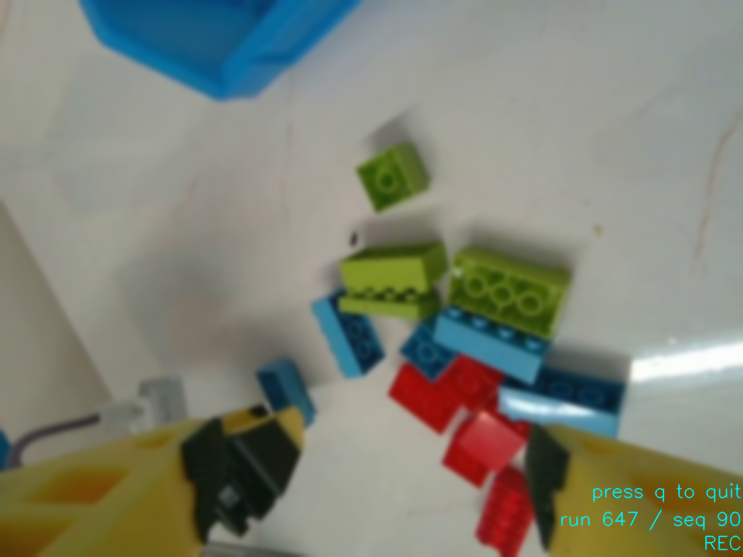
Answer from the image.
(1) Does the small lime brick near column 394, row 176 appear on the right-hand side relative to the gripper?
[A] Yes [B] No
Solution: A
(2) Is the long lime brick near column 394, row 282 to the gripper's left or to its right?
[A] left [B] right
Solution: B
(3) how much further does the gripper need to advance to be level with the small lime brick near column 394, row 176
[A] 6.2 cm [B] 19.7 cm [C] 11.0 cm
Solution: B
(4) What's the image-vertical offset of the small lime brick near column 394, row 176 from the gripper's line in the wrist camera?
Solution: up by 0.5 cm
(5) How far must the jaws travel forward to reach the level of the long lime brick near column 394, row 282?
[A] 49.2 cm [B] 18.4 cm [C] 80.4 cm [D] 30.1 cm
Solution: B
